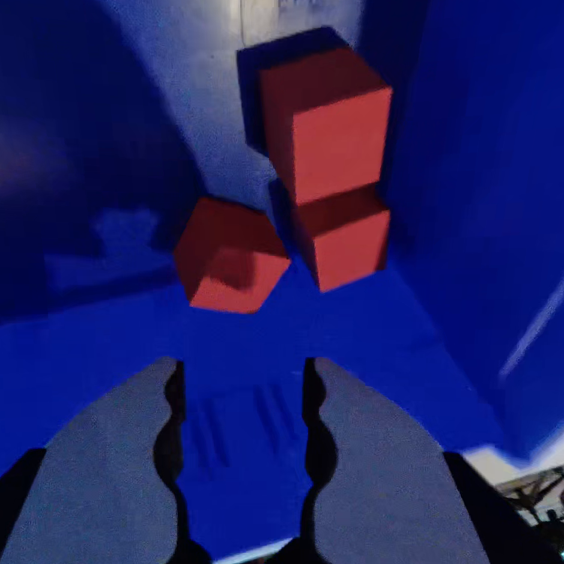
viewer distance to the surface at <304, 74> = 14.1 cm
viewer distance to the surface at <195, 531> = 12.1 cm
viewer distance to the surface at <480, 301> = 15.4 cm
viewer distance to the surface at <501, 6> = 13.1 cm
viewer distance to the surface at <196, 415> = 14.4 cm
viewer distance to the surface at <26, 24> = 12.0 cm
